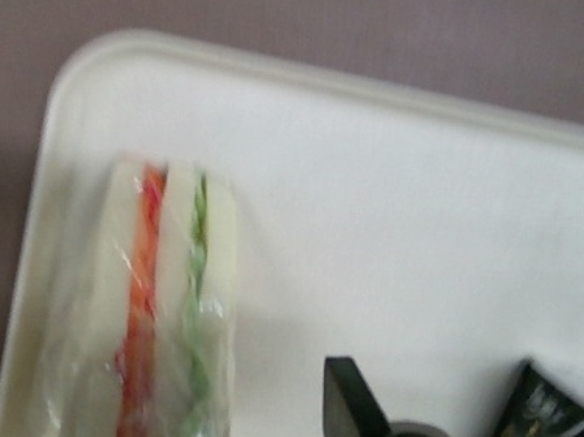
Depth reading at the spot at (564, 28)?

Approx. 25.1 centimeters

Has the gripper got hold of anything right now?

No, the gripper doesn't appear to be holding or touching anything.

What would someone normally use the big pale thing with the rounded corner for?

Carrying or serving food and other items.

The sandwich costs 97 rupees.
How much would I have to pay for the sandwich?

97 rupees.

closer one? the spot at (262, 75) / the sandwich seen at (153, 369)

The sandwich seen at (153, 369)

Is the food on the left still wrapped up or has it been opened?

It still appears to be wrapped in clear plastic.

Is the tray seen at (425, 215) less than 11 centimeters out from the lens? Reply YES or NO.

NO

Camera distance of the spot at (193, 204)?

Approx. 22.6 centimeters

